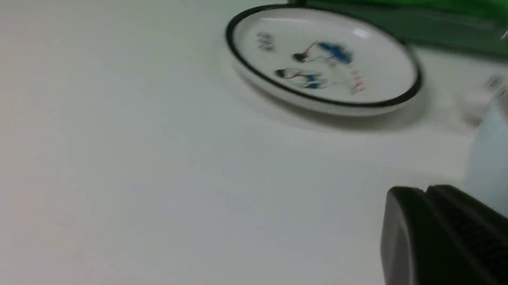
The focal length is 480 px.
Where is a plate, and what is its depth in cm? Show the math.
Location: (321, 59)
Endpoints: (226, 37), (421, 85)
Span in pixels = sqrt((421 - 226)^2 + (85 - 37)^2) = 201 px
True span: about 17.9 cm
Distance = focal length * true span / span in pixels = 480 * 17.9 / 201 = 42.7 cm
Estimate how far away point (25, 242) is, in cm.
25.0
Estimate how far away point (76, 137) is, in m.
0.328
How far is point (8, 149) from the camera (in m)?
0.307
